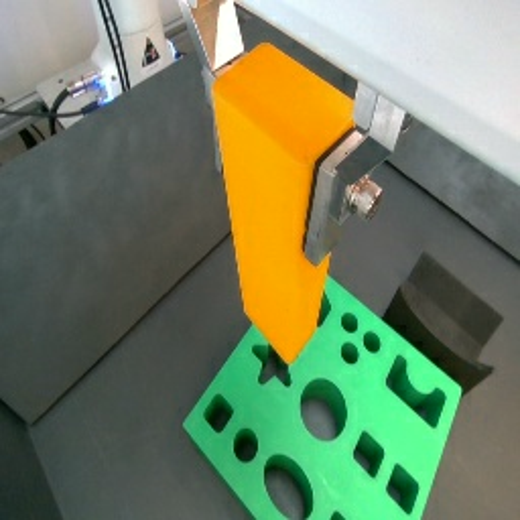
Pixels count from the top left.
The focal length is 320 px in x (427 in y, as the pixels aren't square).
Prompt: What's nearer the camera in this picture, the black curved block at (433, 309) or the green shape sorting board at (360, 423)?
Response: It looks like the green shape sorting board is nearer.

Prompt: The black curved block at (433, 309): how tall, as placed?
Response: Its top is 61mm up.

